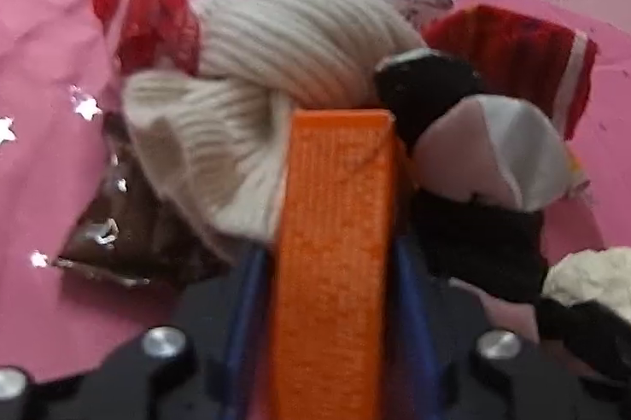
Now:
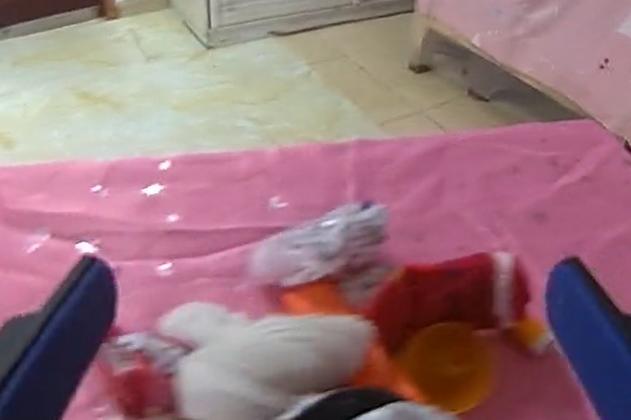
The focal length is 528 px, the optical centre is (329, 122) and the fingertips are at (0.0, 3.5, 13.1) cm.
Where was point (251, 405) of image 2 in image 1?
[308, 54]
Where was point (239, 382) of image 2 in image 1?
[298, 26]
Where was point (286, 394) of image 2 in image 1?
[351, 59]
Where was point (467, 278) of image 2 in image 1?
[542, 32]
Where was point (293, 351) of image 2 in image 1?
[366, 13]
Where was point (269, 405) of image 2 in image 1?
[330, 62]
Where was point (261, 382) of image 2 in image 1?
[324, 34]
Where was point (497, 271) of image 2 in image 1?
[572, 42]
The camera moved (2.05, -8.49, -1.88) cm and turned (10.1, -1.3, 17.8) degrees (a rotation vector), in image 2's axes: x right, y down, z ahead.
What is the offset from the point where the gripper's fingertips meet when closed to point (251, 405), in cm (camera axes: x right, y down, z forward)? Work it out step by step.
In image 1: (308, 54)
Lens distortion: too large to triangulate
Estimated depth: about 15.1 cm
Right of the camera: about -2.5 cm
Down from the camera: about 9.1 cm
From the fingertips = (right, down, depth) - fingertips = (-2.5, 9.1, 15.1) - (0.0, 3.5, 13.1) = (-2.5, 5.6, 2.0) cm
Would closing now pinch that exact spot? no
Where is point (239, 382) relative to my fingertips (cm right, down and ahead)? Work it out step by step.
In image 1: (298, 26)
Lens distortion: too large to triangulate
Estimated depth: about 15.6 cm
Right of the camera: about -3.0 cm
Down from the camera: about 8.5 cm
From the fingertips = (right, down, depth) - fingertips = (-3.0, 8.5, 15.6) - (0.0, 3.5, 13.1) = (-3.0, 5.0, 2.5) cm
Would closing now pinch that exact spot? no
